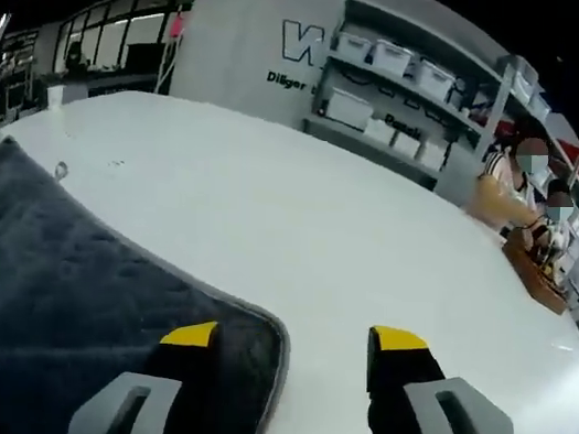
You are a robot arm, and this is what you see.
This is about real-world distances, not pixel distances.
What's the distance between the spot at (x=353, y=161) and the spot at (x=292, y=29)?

Roughly 218 centimeters

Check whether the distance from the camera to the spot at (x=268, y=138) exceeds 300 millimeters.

Yep

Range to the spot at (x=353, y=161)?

Roughly 66 centimeters

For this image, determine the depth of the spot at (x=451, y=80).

Roughly 127 centimeters

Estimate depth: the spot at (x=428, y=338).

Roughly 19 centimeters

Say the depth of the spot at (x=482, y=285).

Roughly 31 centimeters

